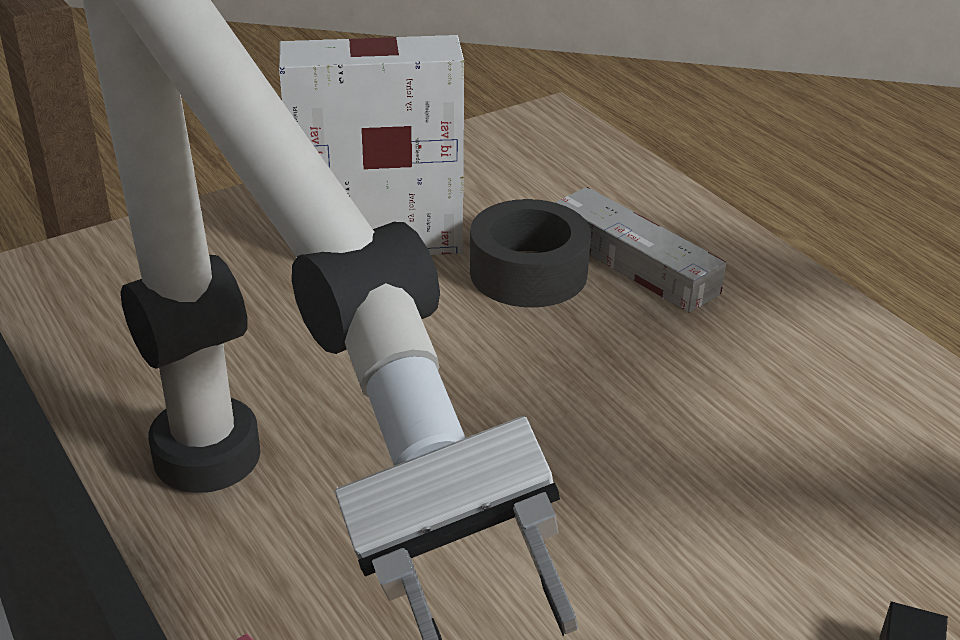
Input: please estimate depth for pixel <642, 346>
Give it in centimeters.
Output: Maybe 110.7 centimetres.
Input: What's the camera's distance to the box at pixel <648, 252>, in centimeters?
Output: Estimated at 116.0 centimetres.
Input: How much is the distance from pixel <153, 166> to pixel <642, 346>, in centimeters?
Output: It's about 48.0 centimetres.
Input: Say whether pixel <153, 166> is located less than 40 centimetres from the camera that shot this. (yes/no)
Output: no
Input: Guess how far pixel <414, 439> is from the lens. Give it in centimeters.
Output: The depth is 68.1 centimetres.
Input: What distance separates pixel <440, 117> from the camera, in centimeters?
Output: Somewhere near 112.9 centimetres.
Input: How far away does pixel <541, 349> sit from the point where this was shot, in centimeters?
Output: Roughly 110.2 centimetres.
